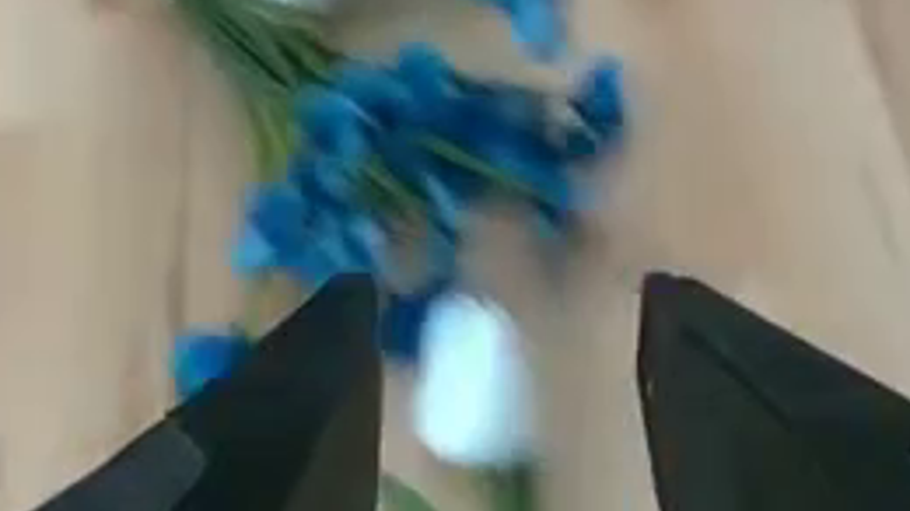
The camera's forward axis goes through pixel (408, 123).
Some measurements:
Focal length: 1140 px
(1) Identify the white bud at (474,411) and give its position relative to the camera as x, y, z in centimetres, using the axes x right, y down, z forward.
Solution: (1.7, 7.4, 28.9)
